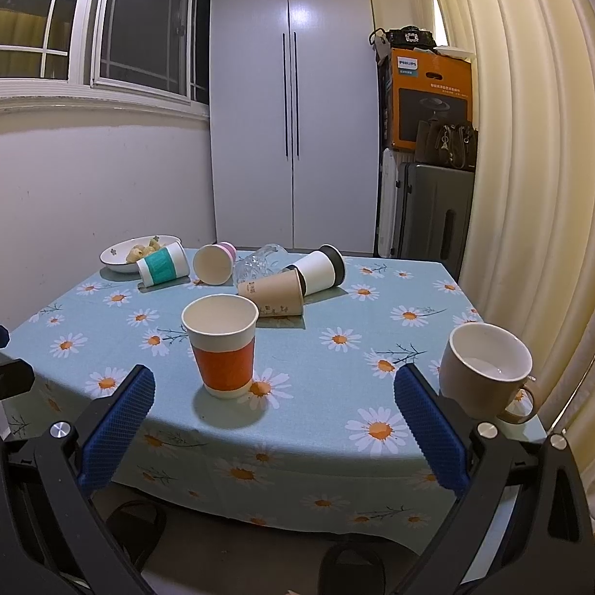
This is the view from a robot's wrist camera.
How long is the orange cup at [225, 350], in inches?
4.1 inches
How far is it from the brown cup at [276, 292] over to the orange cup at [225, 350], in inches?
6.6 inches
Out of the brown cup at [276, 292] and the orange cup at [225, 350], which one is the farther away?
The brown cup
